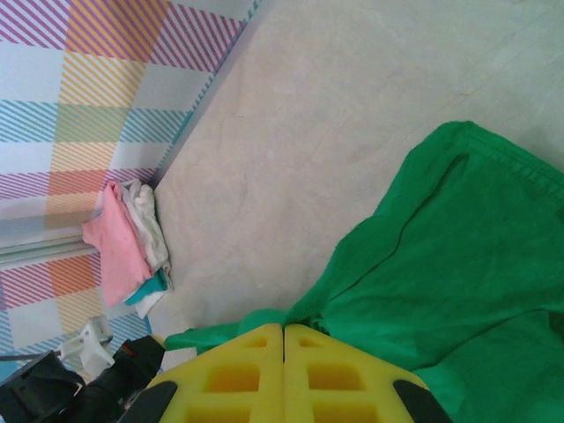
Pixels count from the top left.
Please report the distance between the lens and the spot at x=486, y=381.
8.0 inches, roughly.
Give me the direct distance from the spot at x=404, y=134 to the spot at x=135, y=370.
roughly 18.3 inches
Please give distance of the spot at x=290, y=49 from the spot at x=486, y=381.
It comes to 12.3 inches.
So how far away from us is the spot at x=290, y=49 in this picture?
Its depth is about 13.3 inches.
